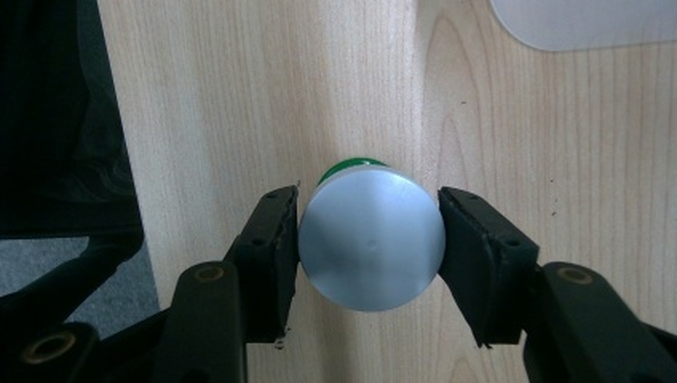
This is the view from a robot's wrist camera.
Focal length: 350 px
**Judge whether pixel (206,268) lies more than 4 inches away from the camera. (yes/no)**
no

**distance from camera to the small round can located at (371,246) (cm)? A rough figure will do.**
9

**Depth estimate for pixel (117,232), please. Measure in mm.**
321

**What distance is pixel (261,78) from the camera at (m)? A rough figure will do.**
0.14

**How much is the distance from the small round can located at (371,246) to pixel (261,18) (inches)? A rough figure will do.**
4

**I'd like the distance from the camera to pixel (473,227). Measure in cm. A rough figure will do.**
8

